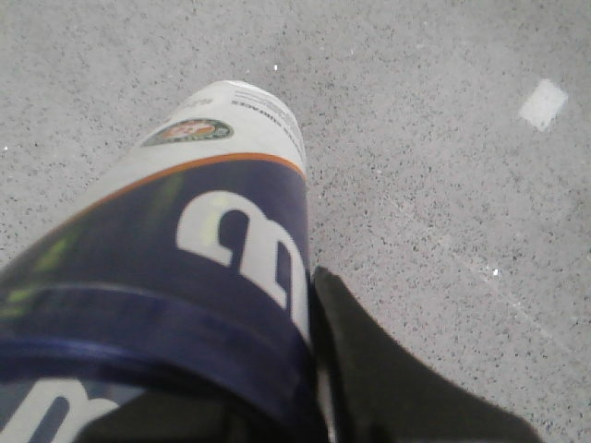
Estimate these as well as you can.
Q1. Guess how far the surface at (547, 391) is from the lens. (in inches) Number only.
A1. 12.5

Q2. How far does the camera sit from the surface at (82, 56) (inches)? Number only.
A2. 13.3

Q3. Estimate how far the surface at (82, 56) lies from the surface at (472, 129) in the physical scene. (in inches) Number only.
A3. 11.9

Q4. What's the depth to the surface at (466, 178) (inches)? Number only.
A4. 13.8

